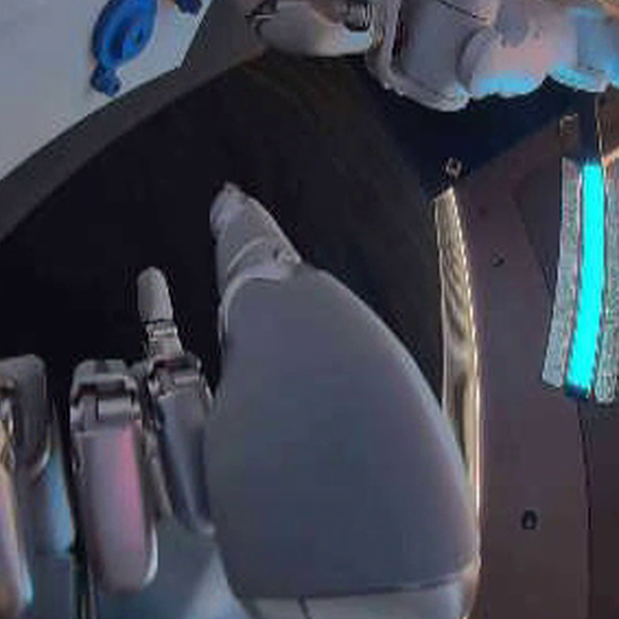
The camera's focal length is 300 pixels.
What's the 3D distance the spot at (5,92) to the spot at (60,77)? Around 50 millimetres, point to point.
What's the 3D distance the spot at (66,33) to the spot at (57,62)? Around 19 millimetres, point to point.
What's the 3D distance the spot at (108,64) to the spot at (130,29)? Around 30 millimetres, point to point.
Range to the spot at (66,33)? Approximately 115 millimetres.
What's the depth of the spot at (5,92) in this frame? The depth is 94 millimetres.
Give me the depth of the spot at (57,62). I'd say 124 millimetres.
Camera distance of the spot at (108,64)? Somewhere near 164 millimetres.
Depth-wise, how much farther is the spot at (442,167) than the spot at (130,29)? By about 2088 millimetres.
